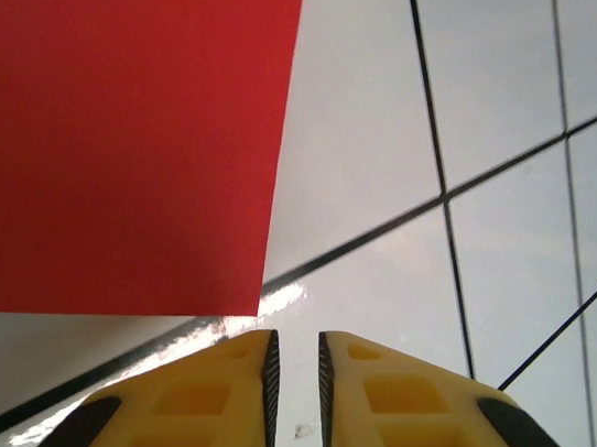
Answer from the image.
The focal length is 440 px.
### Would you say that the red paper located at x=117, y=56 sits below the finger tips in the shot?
No.

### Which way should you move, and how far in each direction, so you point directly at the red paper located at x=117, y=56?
The offset is 0.042 m left and 0.056 m up.

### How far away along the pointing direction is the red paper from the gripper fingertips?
Roughly 0.035 m.

